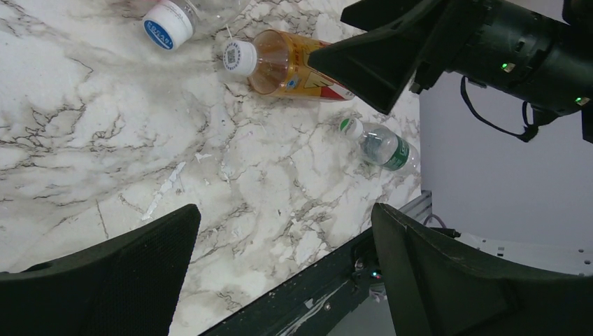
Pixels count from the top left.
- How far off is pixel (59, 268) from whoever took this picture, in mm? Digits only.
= 71
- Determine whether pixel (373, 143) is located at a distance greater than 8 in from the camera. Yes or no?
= yes
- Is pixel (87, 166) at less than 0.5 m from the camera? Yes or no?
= yes
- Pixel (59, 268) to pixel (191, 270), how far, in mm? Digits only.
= 237
